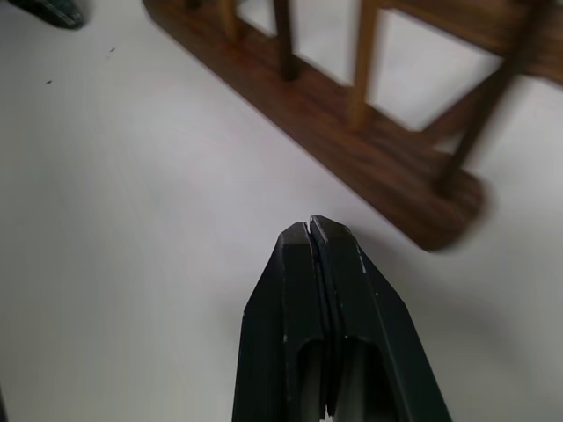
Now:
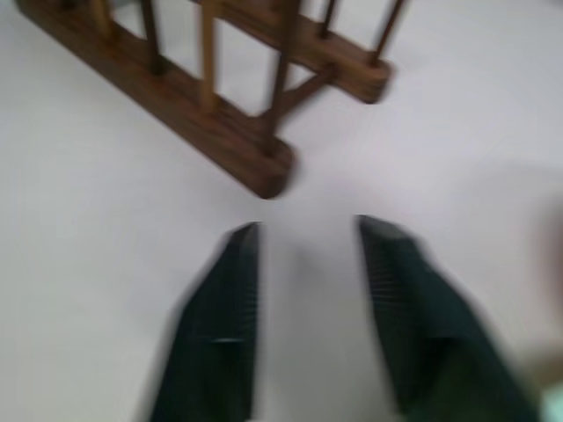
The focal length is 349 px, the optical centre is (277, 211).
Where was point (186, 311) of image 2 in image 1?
on the gripper
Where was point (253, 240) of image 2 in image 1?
on the gripper
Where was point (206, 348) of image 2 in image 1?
on the gripper
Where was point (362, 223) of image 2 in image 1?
on the gripper
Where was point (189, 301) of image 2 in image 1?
on the gripper
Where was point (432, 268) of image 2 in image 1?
on the gripper
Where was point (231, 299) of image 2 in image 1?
on the gripper
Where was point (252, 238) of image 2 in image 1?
on the gripper
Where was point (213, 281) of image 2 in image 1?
on the gripper
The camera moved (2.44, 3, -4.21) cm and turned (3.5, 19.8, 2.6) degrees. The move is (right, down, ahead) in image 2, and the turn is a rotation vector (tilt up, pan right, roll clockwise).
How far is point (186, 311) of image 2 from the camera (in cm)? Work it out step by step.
In image 1: it moves with the camera, so can't triangulate
Depth by eye ≈ 6.7 cm
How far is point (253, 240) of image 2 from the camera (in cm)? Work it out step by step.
In image 1: it moves with the camera, so can't triangulate
Depth by eye ≈ 8.6 cm
